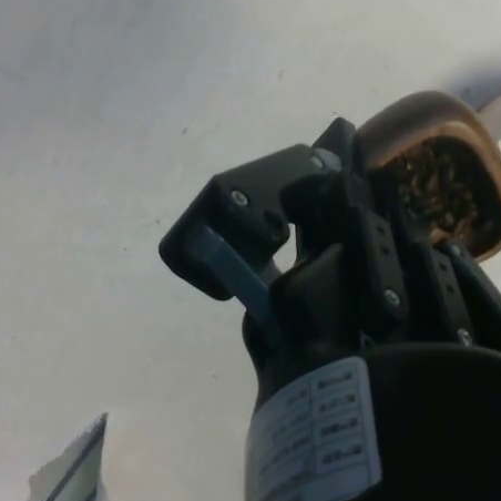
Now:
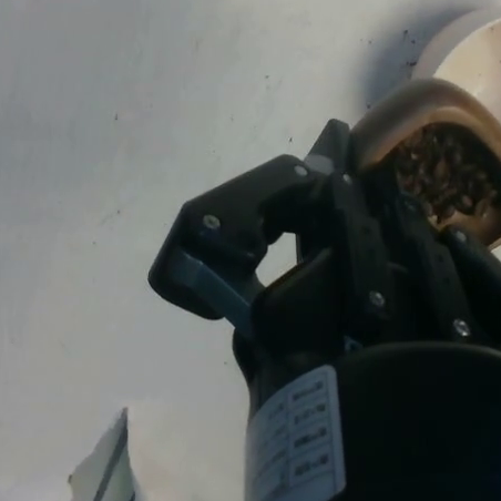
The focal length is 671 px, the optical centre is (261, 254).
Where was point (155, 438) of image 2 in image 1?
[127, 444]
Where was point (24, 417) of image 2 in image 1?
[2, 415]
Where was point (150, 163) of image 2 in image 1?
[203, 178]
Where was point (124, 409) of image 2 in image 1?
[104, 415]
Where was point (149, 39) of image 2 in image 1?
[239, 59]
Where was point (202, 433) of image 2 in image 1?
[172, 442]
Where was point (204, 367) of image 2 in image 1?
[194, 379]
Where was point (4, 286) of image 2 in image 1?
[23, 282]
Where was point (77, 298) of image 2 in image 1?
[91, 301]
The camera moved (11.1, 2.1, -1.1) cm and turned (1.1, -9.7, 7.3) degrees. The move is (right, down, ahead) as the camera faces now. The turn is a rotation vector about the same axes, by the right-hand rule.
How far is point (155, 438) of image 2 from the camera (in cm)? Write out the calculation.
In image 1: (127, 444)
Lens distortion: small
Corrected for the turn = (127, 444) rotated by (-1.1, 9.7, -7.3) degrees = (267, 463)
Parallax in x = 267 - 155 = 112 px
Pixels from centre = 267 - 261 = 6 px
Depth = (focal length * move right - pixels from centre * move ahead) / parallax = (671 * 11.1 - 6 * (-1.1)) / 112 = (7448.1 - (-6.6)) / 112 = 7454.7 / 112 = 66.6 cm
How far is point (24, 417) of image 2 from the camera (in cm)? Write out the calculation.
In image 1: (2, 415)
Lens distortion: small
Corrected for the turn = (2, 415) rotated by (-1.1, 9.7, -7.3) degrees = (146, 444)
Parallax in x = 146 - 24 = 122 px
Pixels from centre = 146 - 261 = -115 px
Depth = (focal length * move right - pixels from centre * move ahead) / parallax = (671 * 11.1 - (-115) * (-1.1)) / 122 = (7448.1 - 126.5) / 122 = 7321.6 / 122 = 60.0 cm
